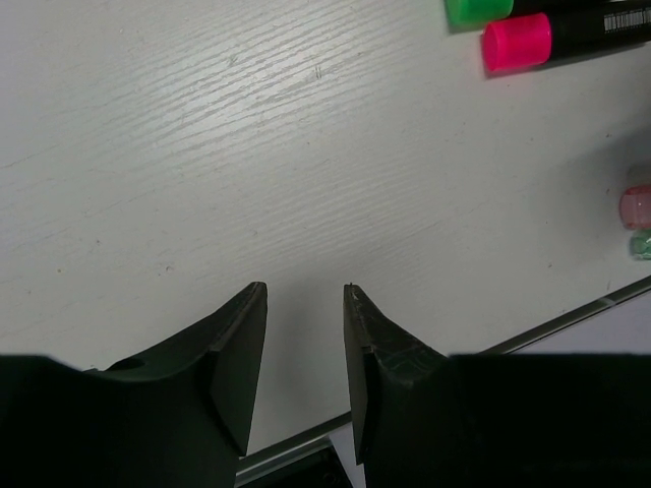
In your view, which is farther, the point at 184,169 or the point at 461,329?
the point at 461,329

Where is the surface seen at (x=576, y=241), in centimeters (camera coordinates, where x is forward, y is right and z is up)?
(26.0, 17.0, 0.4)

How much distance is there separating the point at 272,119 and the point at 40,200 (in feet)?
0.456

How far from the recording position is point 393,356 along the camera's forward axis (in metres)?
0.080

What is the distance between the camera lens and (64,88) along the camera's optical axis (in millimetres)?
215

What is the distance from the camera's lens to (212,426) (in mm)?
80

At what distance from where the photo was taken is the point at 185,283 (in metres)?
0.239

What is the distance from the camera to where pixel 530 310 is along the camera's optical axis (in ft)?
0.868

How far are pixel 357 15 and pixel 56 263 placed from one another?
8.82 inches

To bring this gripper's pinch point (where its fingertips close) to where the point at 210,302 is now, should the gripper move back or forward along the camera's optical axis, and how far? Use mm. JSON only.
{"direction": "forward", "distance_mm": 93}

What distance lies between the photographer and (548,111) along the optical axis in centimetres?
24.4

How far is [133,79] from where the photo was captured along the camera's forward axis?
0.218m

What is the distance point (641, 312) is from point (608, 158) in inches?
4.32

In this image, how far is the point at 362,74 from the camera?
0.230 metres

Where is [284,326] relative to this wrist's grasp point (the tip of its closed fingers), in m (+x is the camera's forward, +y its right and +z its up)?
(0.100, -0.016, -0.033)

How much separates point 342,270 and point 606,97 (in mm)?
198

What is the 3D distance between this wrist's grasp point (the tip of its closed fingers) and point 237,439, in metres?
0.059

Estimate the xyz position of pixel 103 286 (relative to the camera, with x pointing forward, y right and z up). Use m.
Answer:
(0.234, -0.127, -0.023)

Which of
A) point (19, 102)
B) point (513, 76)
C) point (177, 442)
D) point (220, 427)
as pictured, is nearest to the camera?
point (177, 442)

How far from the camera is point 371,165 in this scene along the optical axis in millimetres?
239

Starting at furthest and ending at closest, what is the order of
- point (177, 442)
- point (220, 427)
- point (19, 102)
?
point (19, 102) → point (220, 427) → point (177, 442)

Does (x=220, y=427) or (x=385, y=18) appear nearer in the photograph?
(x=220, y=427)

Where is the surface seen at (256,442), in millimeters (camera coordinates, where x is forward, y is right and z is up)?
(260, -40, -128)

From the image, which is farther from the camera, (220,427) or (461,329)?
(461,329)

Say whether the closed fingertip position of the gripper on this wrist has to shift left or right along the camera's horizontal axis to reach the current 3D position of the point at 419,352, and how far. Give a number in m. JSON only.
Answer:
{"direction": "right", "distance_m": 0.027}

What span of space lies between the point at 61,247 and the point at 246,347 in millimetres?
173

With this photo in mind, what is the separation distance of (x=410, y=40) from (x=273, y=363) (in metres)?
0.211
